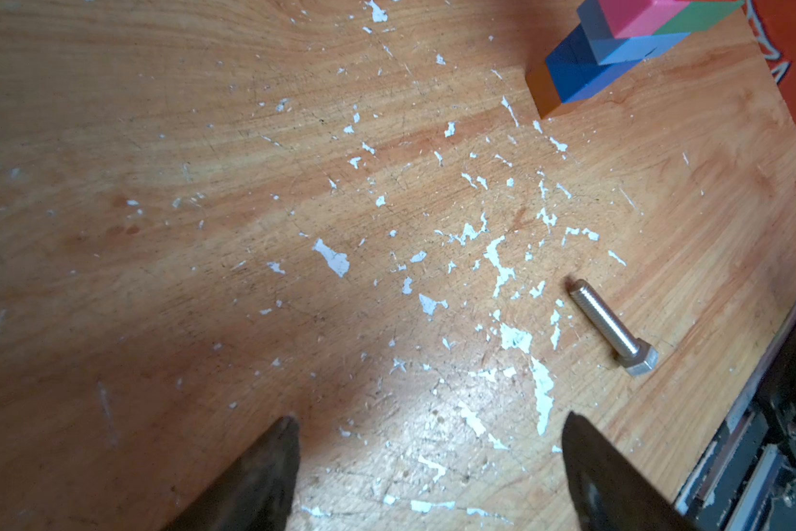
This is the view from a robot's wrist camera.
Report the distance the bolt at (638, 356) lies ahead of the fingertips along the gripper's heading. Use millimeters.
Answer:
Roughly 90mm ahead of the tips.
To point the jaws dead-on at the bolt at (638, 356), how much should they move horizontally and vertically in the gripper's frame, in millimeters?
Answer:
To line the gripper up with the bolt at (638, 356) in its own frame, it should move 133mm to the right and 61mm down.
